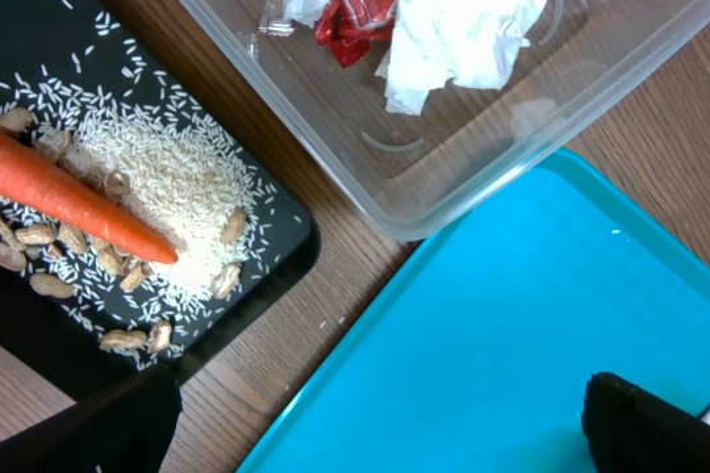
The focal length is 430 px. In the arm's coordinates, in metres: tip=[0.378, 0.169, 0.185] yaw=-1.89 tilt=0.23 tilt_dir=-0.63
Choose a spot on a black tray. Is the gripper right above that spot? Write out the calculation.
Black tray: pixel (20, 34)
Going straight down, the gripper lands at: (361, 219)
Gap right in the image: about -0.191 m
Gap up in the image: about 0.107 m
Image right, in the arm's axes = (cos(yaw), sin(yaw)) = (cos(-1.89), sin(-1.89)) = (-0.314, -0.949)
Image up, in the arm's axes = (-sin(yaw), cos(yaw)) = (0.949, -0.314)
Move = gap right * image right + gap up * image up = -0.191 * (-0.314, -0.949) + 0.107 * (0.949, -0.314) = (0.162, 0.148) m
New position = tip + move = (0.378, 0.169) + (0.162, 0.148) = (0.540, 0.317) m
Distance to move = sqrt(0.162^2 + 0.148^2) = 0.219 m
Lined up (within 0.02 m)? 0.219 >= 0.02, so no
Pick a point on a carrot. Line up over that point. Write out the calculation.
Carrot: pixel (3, 164)
Going straight down, the gripper lands at: (361, 219)
Gap right in the image: about -0.192 m
Gap up in the image: about 0.037 m
Image right, in the arm's axes = (cos(yaw), sin(yaw)) = (cos(-1.89), sin(-1.89)) = (-0.314, -0.949)
Image up, in the arm's axes = (-sin(yaw), cos(yaw)) = (0.949, -0.314)
Move = gap right * image right + gap up * image up = -0.192 * (-0.314, -0.949) + 0.037 * (0.949, -0.314) = (0.095, 0.171) m
New position = tip + move = (0.378, 0.169) + (0.095, 0.171) = (0.473, 0.340) m
Distance to move = sqrt(0.095^2 + 0.171^2) = 0.196 m
Lined up to begin with (within 0.02 m)? 0.196 >= 0.02, so no
